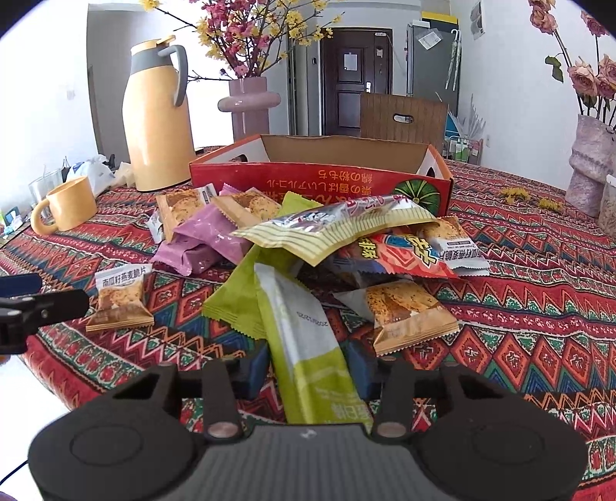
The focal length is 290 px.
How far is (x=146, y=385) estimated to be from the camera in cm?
7.3

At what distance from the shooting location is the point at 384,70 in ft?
11.891

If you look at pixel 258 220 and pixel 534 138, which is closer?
pixel 258 220

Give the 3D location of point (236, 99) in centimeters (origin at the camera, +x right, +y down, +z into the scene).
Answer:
(-16.3, -40.2, 53.8)

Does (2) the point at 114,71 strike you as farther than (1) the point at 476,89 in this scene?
Yes

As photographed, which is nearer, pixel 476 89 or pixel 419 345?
pixel 419 345

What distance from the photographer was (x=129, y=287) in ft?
0.709

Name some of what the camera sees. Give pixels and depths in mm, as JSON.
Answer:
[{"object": "open red cardboard box", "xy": [320, 182], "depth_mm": 303}]

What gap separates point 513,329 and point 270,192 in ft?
0.953

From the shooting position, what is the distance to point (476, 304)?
0.210 metres

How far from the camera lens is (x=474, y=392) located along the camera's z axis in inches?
2.83

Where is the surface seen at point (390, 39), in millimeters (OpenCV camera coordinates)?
(1309, -3804, 3225)

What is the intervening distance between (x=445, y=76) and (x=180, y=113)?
2.976 meters

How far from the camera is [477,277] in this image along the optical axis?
0.789 ft

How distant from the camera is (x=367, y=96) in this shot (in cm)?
109.1

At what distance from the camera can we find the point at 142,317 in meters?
0.198

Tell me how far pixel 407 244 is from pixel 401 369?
0.120 metres

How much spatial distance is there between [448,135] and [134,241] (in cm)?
238.5
